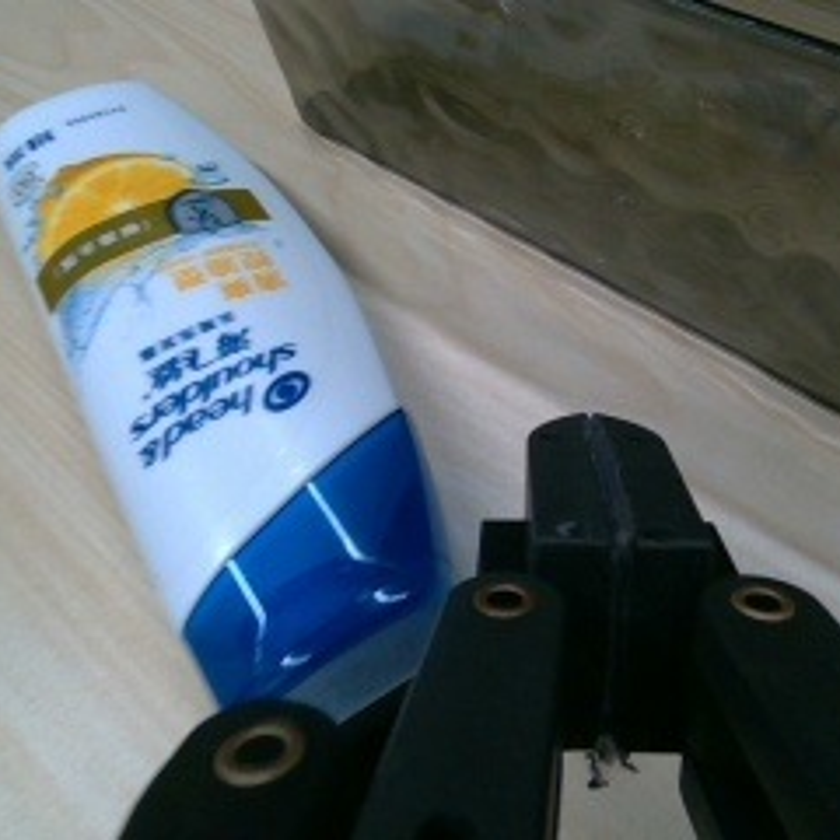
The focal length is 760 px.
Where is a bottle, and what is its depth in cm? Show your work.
Position in the image: (250, 425)
Endpoints: (100, 449), (366, 333)
Size in pixels = sqrt((366 - 100)^2 + (449 - 333)^2) = 290 px
Physical size ≈ 5.7 cm
Depth = focal length * physical size / size in pixels = 760 * 5.7 / 290 = 14.9 cm
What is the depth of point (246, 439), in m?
0.136
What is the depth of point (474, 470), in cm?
16.4
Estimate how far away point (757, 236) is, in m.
0.139
